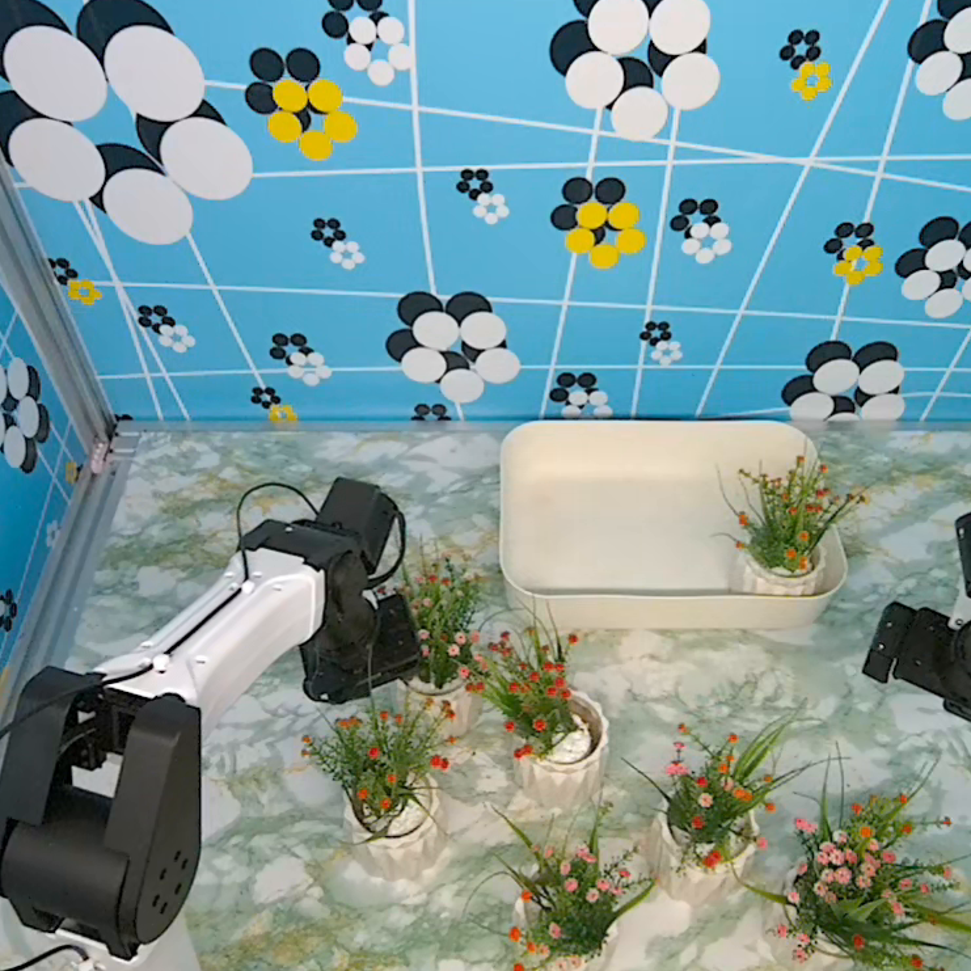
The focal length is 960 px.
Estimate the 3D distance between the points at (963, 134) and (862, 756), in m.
0.624
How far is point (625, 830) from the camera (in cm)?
90.4
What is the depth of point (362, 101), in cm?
94.2
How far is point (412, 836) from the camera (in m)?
0.825
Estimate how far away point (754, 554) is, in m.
0.983
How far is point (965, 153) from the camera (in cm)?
97.8
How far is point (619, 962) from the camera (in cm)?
82.4
